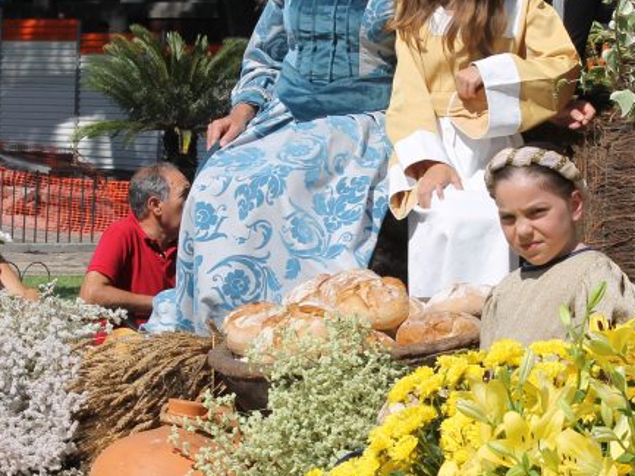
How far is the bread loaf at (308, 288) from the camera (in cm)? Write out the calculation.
Edge pixels: (284, 298), (335, 298)
Actual span: about 13.6 cm
Apparent span = 335 - 284 = 51 px
Focal length: about 1700 px
Distance from the camera = focal length * actual span / apparent span = 1700 * 13.6 / 51 = 453.3 cm
